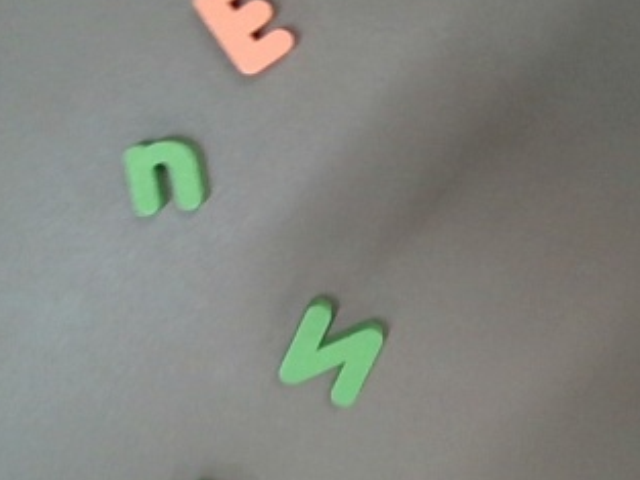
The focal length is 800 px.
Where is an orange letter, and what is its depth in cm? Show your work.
Position in the image: (234, 25)
Opposite edges: (217, 38), (268, 4)
Apparent size = √((268 − 217)² + (38 − 4)²) = 61 px
Real size ≈ 2.0 cm
Distance from the camera = focal length × real size / apparent size = 800 × 2.0 / 61 = 26.2 cm
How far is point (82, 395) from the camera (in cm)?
29.0
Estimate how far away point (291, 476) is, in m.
0.301
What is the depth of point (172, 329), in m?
0.286
